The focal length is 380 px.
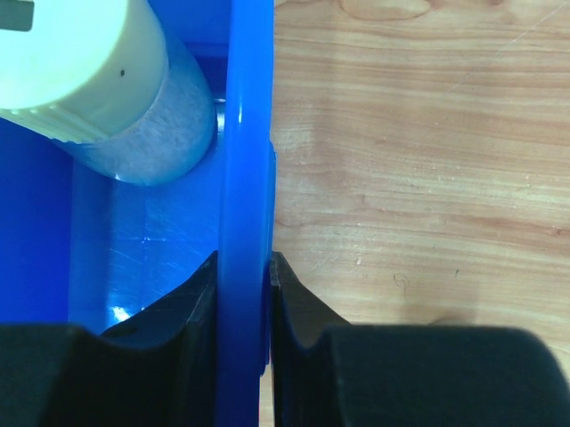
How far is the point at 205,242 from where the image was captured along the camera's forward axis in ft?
0.62

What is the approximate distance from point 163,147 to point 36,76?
6.7 cm

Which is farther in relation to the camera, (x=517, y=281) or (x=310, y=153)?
(x=517, y=281)

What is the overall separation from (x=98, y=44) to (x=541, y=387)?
0.09 meters

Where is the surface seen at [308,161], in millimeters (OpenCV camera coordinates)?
(12, -27, 200)

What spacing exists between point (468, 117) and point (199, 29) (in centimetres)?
14.0

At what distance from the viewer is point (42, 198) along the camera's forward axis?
0.16 metres

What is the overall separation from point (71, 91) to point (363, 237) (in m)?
0.17

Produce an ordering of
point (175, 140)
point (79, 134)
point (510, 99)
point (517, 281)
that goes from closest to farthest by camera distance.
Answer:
point (79, 134), point (175, 140), point (510, 99), point (517, 281)

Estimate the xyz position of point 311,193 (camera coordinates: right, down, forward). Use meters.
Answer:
(0.014, -0.011, 0.204)

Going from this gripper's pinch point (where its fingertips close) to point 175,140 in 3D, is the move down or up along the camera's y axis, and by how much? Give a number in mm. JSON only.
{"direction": "up", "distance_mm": 47}

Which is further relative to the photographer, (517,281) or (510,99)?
(517,281)

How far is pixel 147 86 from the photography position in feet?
0.32

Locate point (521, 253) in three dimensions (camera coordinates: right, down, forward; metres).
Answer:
(0.131, 0.022, 0.219)

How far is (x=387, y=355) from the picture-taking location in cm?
3.3

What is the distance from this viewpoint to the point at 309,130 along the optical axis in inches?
7.74

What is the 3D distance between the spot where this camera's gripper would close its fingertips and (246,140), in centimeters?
5.5

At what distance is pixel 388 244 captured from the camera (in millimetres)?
213

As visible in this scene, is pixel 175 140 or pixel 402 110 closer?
pixel 175 140

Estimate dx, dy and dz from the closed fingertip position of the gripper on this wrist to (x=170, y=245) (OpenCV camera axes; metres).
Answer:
(-0.042, -0.003, 0.038)

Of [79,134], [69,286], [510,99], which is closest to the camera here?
[79,134]

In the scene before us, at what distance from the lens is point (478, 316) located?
22.6 cm

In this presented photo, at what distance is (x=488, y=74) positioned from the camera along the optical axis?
0.20 metres

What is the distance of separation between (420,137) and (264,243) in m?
0.13

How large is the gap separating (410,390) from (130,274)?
0.18 m

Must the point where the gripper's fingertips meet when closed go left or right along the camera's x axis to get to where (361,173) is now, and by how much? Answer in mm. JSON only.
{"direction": "right", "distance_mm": 54}

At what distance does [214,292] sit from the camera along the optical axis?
0.352 feet
